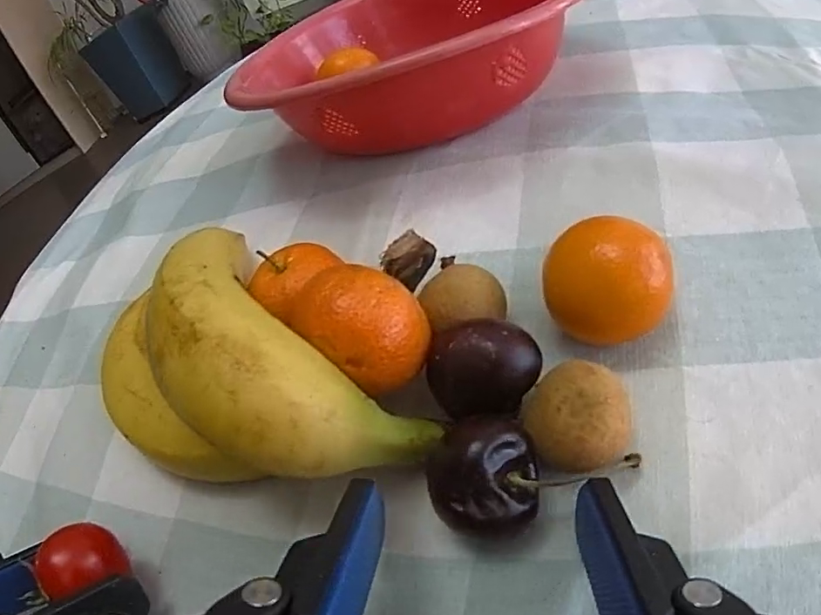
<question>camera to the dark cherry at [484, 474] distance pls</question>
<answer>5 inches or so.</answer>
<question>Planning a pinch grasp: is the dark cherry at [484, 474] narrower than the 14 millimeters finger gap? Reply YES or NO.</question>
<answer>NO.</answer>
